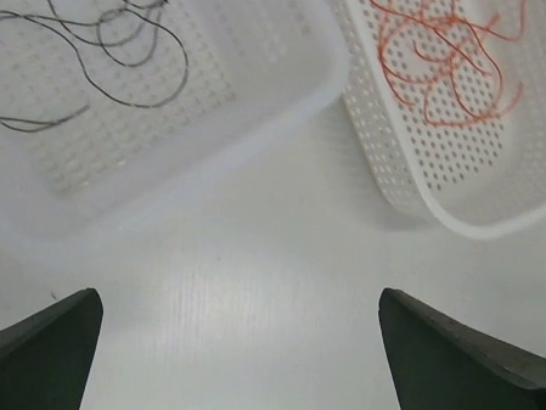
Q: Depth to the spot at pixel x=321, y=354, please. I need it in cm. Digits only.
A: 42.8
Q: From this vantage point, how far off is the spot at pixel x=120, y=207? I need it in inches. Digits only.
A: 11.0
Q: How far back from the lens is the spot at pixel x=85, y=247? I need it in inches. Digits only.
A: 10.5
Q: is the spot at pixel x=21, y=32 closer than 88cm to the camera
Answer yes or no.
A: yes
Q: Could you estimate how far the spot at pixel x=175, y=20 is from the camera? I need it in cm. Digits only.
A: 40.5
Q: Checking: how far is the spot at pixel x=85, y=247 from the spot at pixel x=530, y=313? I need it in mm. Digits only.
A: 480
